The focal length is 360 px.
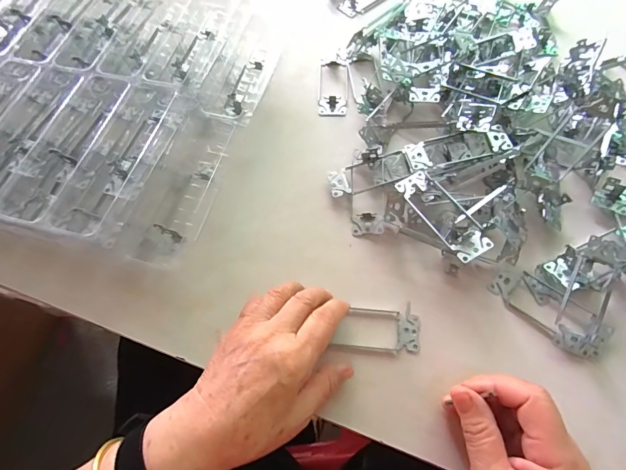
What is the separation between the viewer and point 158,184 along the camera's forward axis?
0.357 m

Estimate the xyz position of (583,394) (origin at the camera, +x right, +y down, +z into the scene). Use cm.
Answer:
(23.2, 13.7, 31.2)

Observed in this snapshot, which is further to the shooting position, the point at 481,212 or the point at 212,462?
the point at 481,212

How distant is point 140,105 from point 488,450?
0.433m

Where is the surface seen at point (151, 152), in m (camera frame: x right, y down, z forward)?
(-0.159, -0.081, 0.359)

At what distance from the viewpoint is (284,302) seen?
30.5 cm

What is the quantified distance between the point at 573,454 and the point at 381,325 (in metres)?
0.162

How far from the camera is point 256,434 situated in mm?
248

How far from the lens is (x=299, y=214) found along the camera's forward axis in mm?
392

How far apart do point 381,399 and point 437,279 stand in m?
0.125

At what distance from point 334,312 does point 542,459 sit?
0.168 meters

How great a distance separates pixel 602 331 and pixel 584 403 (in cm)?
6.6

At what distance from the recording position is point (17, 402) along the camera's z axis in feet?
3.362

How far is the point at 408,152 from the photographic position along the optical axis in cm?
38.9

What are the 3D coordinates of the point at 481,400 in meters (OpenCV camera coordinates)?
(0.124, 0.122, 0.268)

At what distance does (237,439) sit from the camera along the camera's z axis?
0.244m

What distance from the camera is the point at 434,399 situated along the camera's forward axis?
317 millimetres

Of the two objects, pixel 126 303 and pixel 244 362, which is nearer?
pixel 244 362

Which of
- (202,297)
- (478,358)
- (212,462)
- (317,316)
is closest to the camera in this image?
(212,462)

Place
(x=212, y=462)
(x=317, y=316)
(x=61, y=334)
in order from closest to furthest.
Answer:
(x=212, y=462), (x=317, y=316), (x=61, y=334)

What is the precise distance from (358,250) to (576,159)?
26.7cm

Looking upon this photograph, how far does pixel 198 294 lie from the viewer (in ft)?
1.178

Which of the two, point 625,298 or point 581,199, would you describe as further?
point 581,199
